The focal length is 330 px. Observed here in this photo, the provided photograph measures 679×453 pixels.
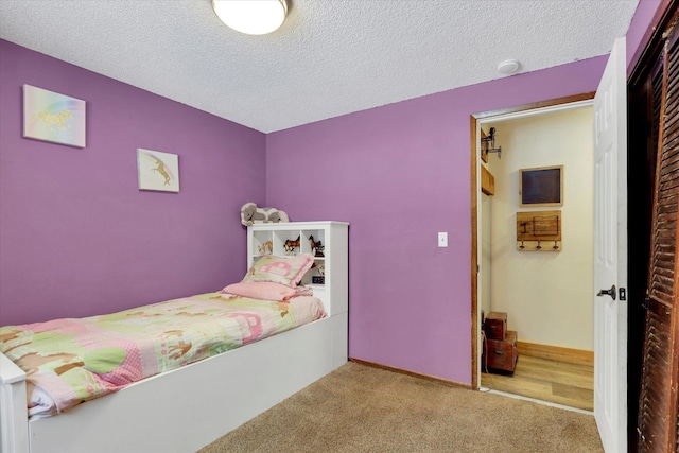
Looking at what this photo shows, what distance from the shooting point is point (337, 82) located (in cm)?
242

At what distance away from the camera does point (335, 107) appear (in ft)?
9.59

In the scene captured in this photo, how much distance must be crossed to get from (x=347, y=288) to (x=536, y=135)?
233 centimetres

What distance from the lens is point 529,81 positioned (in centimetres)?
227

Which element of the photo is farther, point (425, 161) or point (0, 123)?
point (425, 161)

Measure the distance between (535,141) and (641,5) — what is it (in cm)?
178

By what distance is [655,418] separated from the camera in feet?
4.13

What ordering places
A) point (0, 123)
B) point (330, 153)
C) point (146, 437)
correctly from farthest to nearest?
point (330, 153)
point (0, 123)
point (146, 437)

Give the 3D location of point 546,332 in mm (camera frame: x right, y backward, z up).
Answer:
(1970, -3174, -1008)

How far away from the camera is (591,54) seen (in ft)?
6.70

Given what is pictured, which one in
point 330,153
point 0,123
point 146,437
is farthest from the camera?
point 330,153

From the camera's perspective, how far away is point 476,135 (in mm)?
2488

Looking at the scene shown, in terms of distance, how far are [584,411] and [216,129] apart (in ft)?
11.6

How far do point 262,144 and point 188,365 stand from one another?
2.44 m

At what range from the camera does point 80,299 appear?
2.19m

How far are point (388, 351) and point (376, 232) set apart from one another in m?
1.00

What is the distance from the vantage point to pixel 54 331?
5.82 ft

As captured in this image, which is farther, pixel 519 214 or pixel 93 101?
pixel 519 214

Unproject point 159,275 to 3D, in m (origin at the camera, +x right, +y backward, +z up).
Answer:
(-1.41, -2.63, -0.38)

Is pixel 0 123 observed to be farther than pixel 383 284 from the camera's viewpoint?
No

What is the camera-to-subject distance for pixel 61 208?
2.11 meters

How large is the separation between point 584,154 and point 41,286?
168 inches

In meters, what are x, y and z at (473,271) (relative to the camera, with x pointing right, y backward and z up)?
(0.98, -2.43, -0.32)
